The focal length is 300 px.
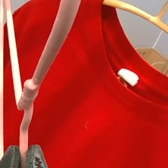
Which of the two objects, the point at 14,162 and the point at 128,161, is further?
the point at 128,161

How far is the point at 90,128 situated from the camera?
405 mm

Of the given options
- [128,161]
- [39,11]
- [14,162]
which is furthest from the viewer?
[39,11]

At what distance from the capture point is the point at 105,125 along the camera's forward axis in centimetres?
39.9

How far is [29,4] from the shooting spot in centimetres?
44.5

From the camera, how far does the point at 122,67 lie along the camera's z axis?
1.299ft

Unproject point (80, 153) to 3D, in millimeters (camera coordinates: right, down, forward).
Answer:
(-6, 98, 414)

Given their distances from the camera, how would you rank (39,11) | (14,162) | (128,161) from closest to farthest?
(14,162)
(128,161)
(39,11)

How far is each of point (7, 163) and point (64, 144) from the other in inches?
12.81

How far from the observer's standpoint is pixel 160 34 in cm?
94.9

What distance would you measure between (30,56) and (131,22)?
0.472m

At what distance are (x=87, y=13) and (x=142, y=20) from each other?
51.4cm

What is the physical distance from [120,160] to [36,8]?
0.799ft

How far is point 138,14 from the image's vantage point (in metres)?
0.358

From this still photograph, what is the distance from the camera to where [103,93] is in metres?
0.395

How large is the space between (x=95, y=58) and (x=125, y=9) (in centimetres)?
7.0

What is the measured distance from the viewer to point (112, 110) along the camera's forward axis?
0.393 meters

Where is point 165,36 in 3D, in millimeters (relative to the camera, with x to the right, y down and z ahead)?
(239, -142, 934)

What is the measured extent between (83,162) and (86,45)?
6.36 inches

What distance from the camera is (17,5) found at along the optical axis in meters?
0.617

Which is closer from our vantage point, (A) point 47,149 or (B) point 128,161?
(B) point 128,161

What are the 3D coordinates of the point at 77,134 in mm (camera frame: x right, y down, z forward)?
(-10, 71, 415)
